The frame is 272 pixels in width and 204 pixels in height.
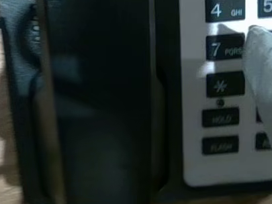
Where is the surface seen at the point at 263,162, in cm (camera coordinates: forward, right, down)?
(19.4, 5.2, 2.5)

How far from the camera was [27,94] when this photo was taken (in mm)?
176

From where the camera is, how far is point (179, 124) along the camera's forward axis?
0.613 feet

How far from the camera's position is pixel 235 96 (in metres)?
0.184

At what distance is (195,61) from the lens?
7.04 inches

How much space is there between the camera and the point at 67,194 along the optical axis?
0.529 feet

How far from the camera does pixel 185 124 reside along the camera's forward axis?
7.37 inches

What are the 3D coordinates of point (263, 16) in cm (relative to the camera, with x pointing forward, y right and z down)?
(17.5, 4.9, -3.4)

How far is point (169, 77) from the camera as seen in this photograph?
17.9cm

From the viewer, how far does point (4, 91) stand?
217 millimetres

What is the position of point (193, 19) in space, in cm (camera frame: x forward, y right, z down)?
(17.4, 2.2, -3.3)

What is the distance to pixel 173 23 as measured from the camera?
0.174 m
